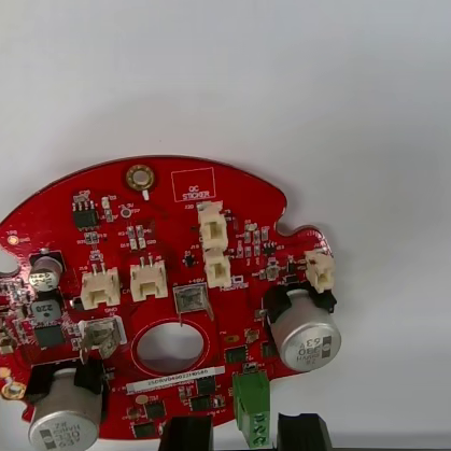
The image puts the green plug at a depth of 12 centimetres.
The estimated length of the green plug is 2 centimetres.
Seen from the camera, the circuit board lies at a depth of 10 centimetres.
As the crow flies, the green plug at pixel (x=251, y=409) to the circuit board at pixel (x=173, y=249) is 5 centimetres.
